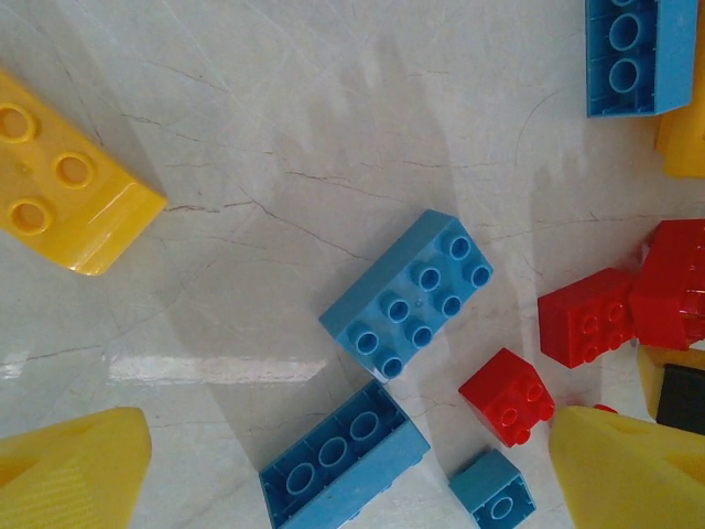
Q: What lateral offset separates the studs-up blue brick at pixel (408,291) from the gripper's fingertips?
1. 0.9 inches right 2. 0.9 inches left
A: 1
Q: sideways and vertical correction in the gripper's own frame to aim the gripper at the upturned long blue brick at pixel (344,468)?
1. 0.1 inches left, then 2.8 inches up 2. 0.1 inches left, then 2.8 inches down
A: 2
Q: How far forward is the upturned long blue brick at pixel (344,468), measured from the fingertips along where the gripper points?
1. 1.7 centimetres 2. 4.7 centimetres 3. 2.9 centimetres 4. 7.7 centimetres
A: 2
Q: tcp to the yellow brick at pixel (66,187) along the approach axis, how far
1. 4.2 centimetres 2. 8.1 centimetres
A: 1
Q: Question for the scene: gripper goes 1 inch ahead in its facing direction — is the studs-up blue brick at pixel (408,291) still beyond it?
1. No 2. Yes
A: 2
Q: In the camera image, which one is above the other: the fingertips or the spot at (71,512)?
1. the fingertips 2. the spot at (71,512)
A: 1
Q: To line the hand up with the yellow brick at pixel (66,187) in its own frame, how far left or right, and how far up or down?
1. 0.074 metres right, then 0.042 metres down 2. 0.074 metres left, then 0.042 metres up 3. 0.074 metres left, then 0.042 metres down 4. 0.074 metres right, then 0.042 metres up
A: 2
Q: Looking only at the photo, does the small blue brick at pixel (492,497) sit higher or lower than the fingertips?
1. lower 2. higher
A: 1
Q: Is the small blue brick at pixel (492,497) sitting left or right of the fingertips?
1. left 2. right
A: 2
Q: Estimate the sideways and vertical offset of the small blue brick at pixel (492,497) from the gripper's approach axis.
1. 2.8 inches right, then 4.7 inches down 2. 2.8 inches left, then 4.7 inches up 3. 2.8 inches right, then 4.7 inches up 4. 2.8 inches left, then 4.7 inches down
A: 1
